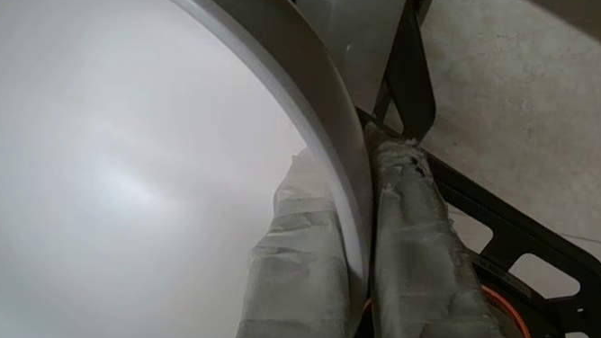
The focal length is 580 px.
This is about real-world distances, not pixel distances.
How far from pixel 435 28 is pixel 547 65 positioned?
135mm

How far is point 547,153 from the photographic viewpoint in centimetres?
72.3

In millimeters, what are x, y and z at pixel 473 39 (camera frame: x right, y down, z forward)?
(203, -152, 684)

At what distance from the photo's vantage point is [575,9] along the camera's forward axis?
0.630 metres

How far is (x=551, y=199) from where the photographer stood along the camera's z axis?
75.2cm

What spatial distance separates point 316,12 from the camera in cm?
47.7

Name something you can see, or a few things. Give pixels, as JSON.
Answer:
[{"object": "white bowl", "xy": [25, 156]}]

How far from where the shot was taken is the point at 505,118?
28.30 inches

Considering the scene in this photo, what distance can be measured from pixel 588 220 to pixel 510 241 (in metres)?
0.523

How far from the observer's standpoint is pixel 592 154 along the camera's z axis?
70.2cm

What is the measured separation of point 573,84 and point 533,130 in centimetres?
7.2

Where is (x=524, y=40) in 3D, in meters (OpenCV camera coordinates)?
(0.256, -0.146, 0.665)

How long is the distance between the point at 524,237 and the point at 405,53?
0.247 meters

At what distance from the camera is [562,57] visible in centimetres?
65.9

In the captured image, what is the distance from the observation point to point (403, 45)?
1.633ft
